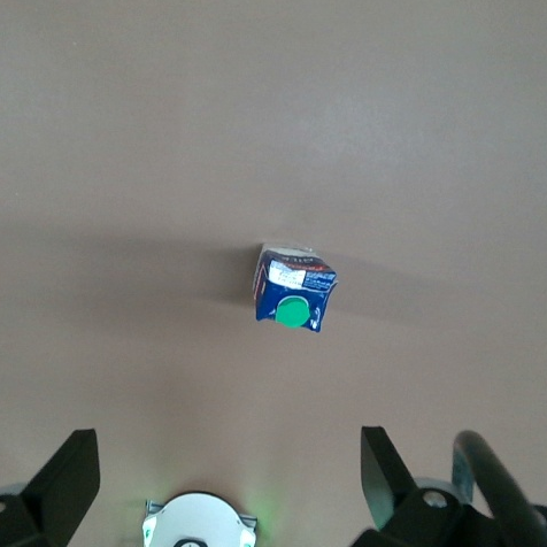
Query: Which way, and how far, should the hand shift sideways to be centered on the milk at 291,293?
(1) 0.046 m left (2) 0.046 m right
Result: 2
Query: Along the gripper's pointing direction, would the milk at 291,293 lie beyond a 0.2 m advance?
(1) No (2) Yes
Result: 2
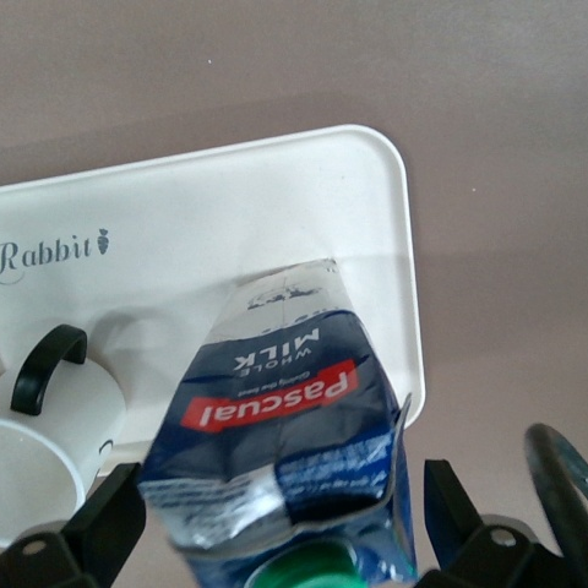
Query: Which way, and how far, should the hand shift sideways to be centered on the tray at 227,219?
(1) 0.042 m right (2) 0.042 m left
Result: 2
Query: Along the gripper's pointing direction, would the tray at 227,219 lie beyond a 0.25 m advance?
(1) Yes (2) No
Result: 2
